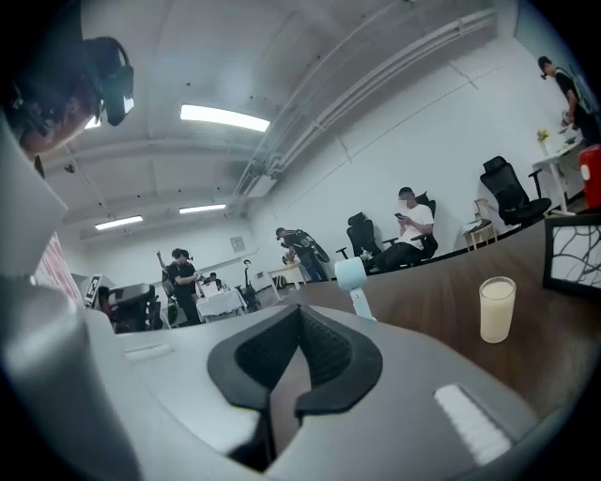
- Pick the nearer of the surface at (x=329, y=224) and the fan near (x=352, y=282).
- the fan near (x=352, y=282)
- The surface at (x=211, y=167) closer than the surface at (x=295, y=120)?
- no
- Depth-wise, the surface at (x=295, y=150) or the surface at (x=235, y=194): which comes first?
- the surface at (x=295, y=150)
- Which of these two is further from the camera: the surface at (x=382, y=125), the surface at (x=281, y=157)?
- the surface at (x=281, y=157)
